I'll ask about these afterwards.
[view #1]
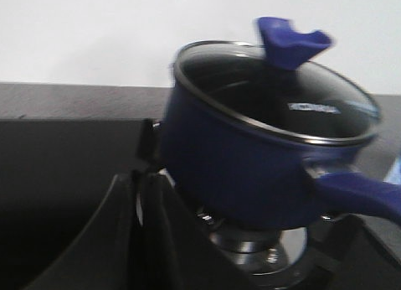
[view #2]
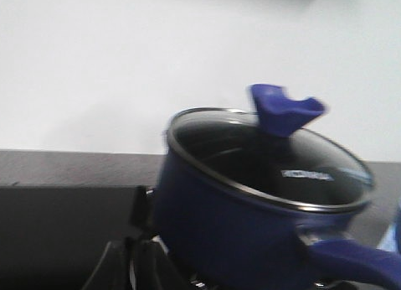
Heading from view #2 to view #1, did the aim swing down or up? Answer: down
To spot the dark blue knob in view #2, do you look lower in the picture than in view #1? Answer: yes
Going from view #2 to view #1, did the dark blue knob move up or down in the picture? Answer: up
